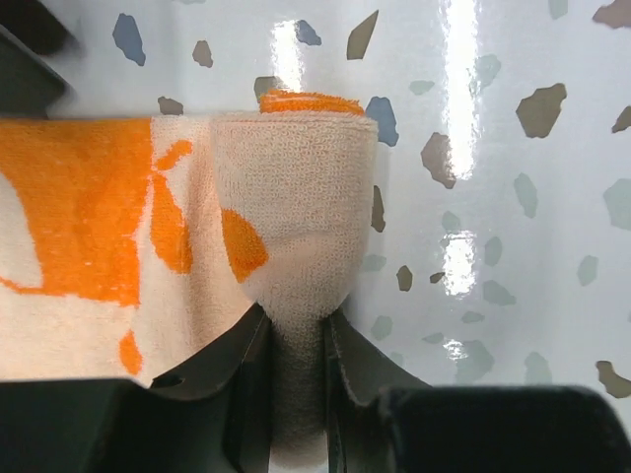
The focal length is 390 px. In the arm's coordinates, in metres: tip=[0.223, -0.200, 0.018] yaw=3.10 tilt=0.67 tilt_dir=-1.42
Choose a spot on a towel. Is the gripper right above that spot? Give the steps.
Towel: at (148, 229)
Spot straight below the gripper: (300, 303)
Gap right in the image ≈ -0.060 m
Gap up in the image ≈ 0.028 m
Image right, in the arm's axes = (cos(yaw), sin(yaw)) = (cos(3.10), sin(3.10)) = (-0.999, 0.042)
Image up, in the arm's axes = (-sin(yaw), cos(yaw)) = (-0.042, -0.999)
Move = gap right × image right + gap up × image up = -0.060 × (-0.999, 0.042) + 0.028 × (-0.042, -0.999) = (0.059, -0.030) m
New position = tip + move = (0.223, -0.200) + (0.059, -0.030) = (0.282, -0.230) m
Distance to move = √(0.059² + (-0.030)²) = 0.066 m
Lined up (within 0.02 m)? 0.066 ≥ 0.02, so no
